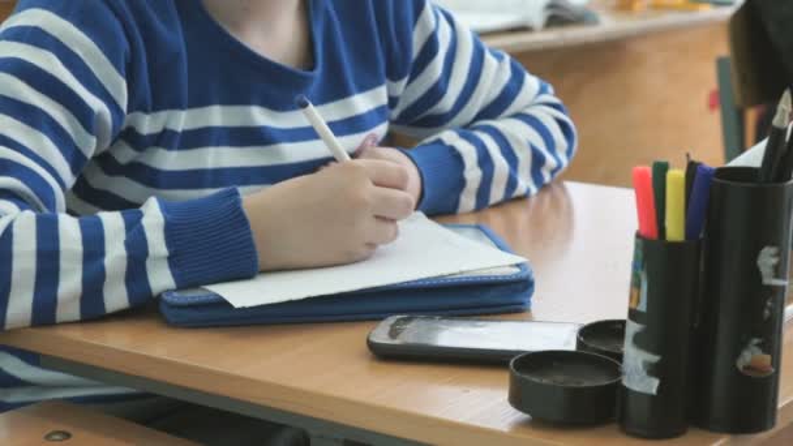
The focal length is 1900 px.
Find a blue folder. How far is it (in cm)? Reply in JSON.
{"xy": [371, 300], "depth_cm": 114.4}
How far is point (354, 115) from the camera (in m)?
1.407
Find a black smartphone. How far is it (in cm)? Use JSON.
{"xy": [466, 339], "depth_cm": 106.5}
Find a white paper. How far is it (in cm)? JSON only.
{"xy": [374, 270], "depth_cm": 117.8}
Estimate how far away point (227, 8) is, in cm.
132.2
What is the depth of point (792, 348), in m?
1.066
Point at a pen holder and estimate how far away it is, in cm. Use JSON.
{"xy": [659, 338], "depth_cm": 94.8}
